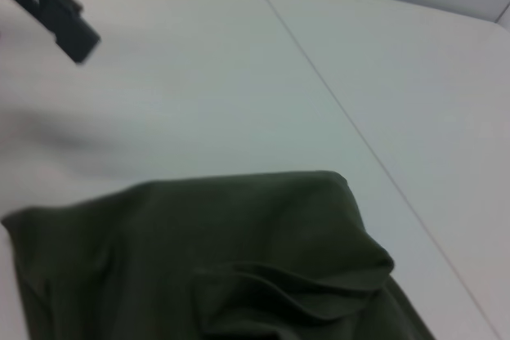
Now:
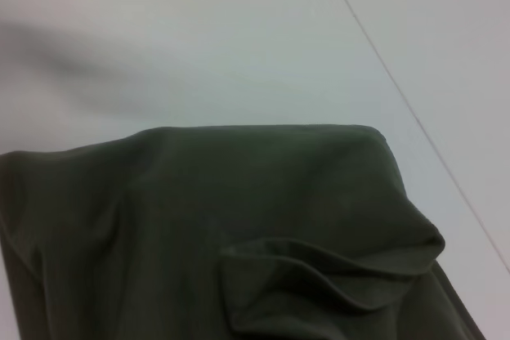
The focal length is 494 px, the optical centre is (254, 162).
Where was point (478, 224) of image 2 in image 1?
[439, 252]
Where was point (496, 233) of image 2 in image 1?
[457, 259]
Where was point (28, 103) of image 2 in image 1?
[39, 168]
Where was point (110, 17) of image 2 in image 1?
[107, 94]
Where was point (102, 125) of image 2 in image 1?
[101, 183]
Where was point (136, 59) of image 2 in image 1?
[129, 127]
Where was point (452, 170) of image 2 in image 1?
[414, 206]
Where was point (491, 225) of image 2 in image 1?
[452, 253]
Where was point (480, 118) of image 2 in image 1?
[441, 160]
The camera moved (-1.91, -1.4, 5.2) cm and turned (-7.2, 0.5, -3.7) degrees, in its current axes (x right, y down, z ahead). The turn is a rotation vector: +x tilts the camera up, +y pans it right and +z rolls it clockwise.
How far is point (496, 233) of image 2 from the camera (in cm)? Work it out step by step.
In image 1: (457, 259)
Lens distortion: small
Corrected for the turn = (457, 259) rotated by (7.2, -0.5, 3.7) degrees = (444, 208)
Disparity in x = 444 - 496 = -52 px
Pixels from centre = 444 - 254 = 190 px
Depth = (focal length · move right - pixels from centre · move ahead) / disparity = (494 · (-1.91) - 190 · 5.2) / (-52) = (-943.54 - 988) / (-52) = -1931.54 / (-52) = 37.1 cm
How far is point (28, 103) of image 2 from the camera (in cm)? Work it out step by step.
In image 1: (39, 168)
Lens distortion: small
Corrected for the turn = (39, 168) rotated by (7.2, -0.5, 3.7) degrees = (34, 91)
Disparity in y = 91 - 103 = -12 px
Pixels from centre = 91 - 162 = -71 px
Depth = (focal length · move down - pixels from centre · move ahead) / disparity = (494 · (-1.4) - (-71) · 5.2) / (-12) = (-691.6 - (-369.2)) / (-12) = -322.4 / (-12) = 26.9 cm
